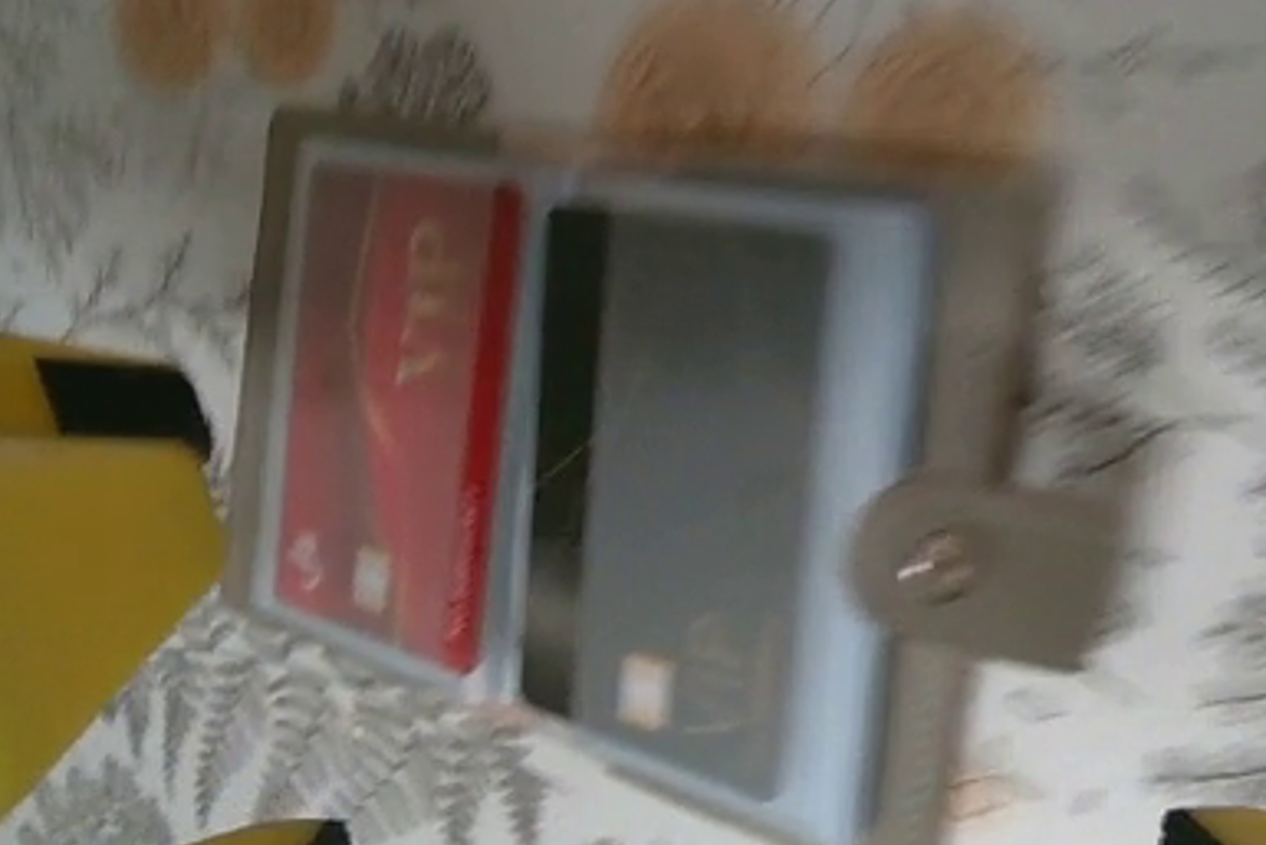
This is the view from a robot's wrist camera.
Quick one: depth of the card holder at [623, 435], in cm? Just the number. 20.2
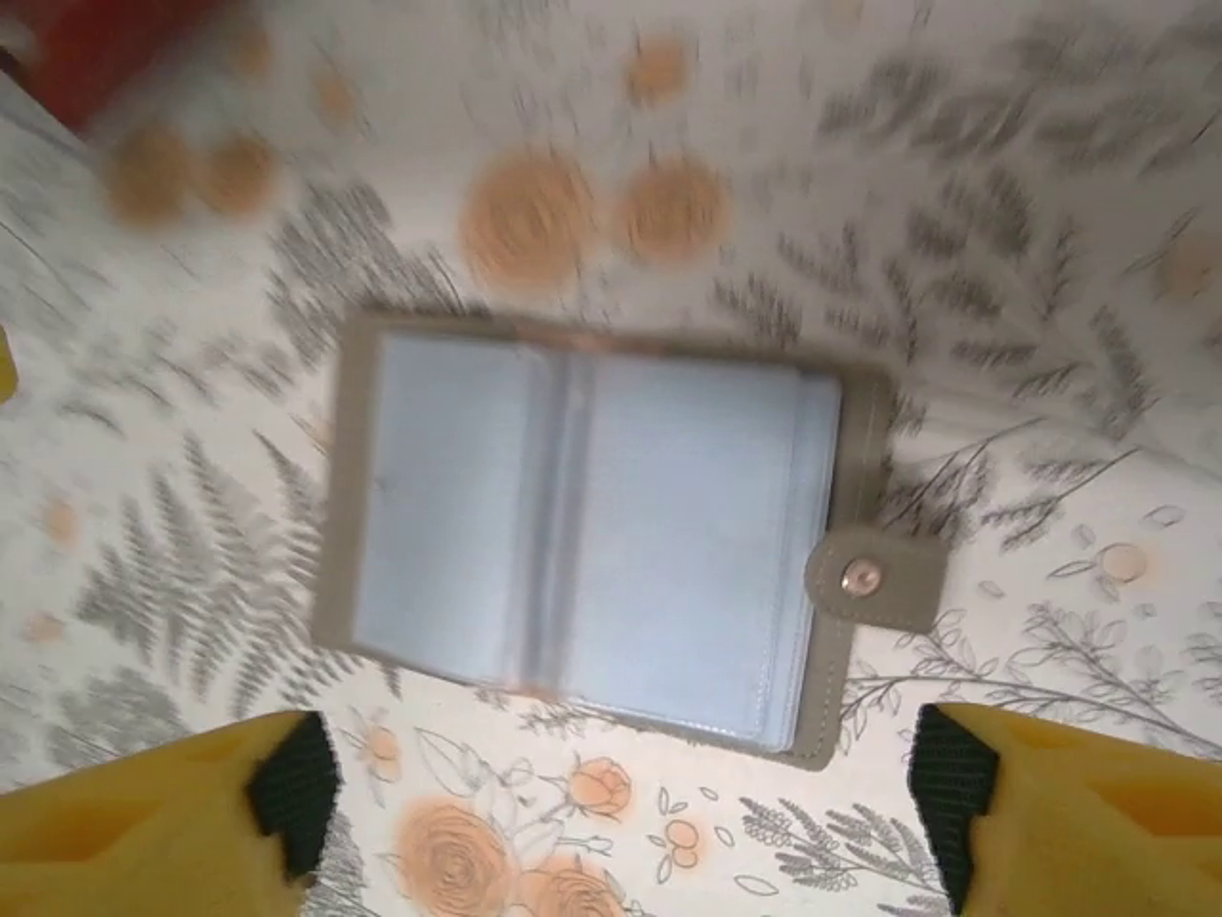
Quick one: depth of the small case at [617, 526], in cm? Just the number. 20.6
